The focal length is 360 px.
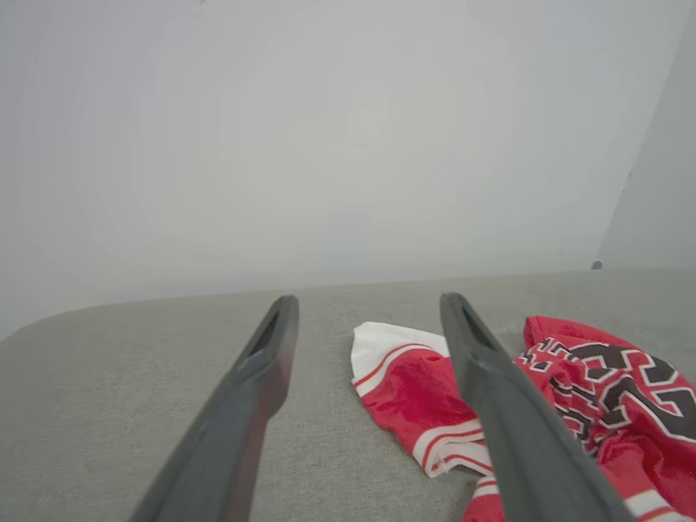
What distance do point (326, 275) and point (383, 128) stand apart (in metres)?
0.264

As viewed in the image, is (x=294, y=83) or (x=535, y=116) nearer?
(x=294, y=83)

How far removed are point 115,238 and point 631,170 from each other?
0.943 meters

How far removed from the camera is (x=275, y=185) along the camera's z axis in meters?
0.537

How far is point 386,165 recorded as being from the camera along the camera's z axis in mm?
563

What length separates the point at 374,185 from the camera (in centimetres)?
57.5

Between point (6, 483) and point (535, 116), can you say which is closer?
point (6, 483)

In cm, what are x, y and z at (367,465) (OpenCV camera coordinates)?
(1.5, 15.0, 26.2)

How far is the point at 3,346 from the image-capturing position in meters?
0.403

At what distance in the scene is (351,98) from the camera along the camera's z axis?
0.502 meters

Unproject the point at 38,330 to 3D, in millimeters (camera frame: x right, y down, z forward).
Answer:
(-359, 80, 422)

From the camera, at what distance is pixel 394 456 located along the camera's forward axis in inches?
10.46

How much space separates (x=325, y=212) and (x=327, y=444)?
14.69 inches

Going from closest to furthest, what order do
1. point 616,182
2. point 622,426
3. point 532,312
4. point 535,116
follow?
point 622,426 < point 532,312 < point 535,116 < point 616,182

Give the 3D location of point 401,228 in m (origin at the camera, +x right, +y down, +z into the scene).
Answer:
(0.095, -0.058, 0.626)

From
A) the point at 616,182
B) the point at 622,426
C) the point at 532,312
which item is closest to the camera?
the point at 622,426

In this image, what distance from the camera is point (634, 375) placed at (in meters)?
0.253

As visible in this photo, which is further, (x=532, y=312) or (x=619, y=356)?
(x=532, y=312)

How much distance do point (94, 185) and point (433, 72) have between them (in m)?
0.500

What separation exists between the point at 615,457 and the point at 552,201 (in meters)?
0.569

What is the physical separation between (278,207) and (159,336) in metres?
0.248

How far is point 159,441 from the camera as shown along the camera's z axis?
0.935 ft

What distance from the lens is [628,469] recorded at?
0.698 feet
